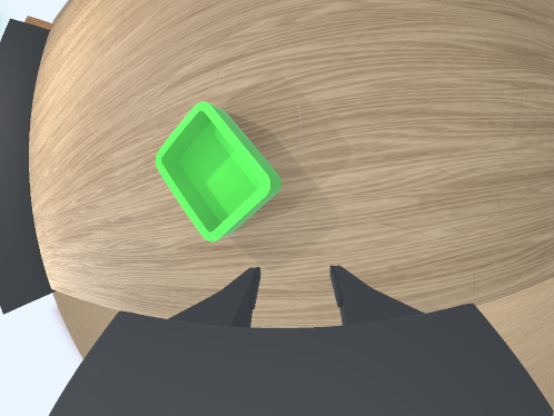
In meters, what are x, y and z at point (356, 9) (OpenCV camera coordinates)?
(0.063, -0.169, 0.138)

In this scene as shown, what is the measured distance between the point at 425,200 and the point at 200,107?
0.595 feet

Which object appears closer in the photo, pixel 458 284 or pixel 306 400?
pixel 306 400

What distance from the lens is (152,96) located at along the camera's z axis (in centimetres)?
20.4

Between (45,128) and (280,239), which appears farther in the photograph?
(45,128)

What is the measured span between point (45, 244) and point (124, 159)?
1.402 feet

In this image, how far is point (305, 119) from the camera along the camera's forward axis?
16.5 cm

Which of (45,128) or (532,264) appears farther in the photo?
(45,128)

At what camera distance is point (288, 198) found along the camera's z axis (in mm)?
176

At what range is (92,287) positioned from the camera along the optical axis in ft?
0.95

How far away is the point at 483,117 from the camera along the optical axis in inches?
4.80

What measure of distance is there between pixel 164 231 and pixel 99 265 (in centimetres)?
17.0

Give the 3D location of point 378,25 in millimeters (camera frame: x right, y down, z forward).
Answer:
(79, -151, 136)

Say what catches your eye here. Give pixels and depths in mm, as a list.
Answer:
- tray [216,171]: 187 mm

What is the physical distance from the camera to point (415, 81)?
0.14m

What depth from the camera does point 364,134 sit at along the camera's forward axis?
15.4cm

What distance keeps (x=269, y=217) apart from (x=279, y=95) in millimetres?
97

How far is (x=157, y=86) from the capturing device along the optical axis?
0.20 metres
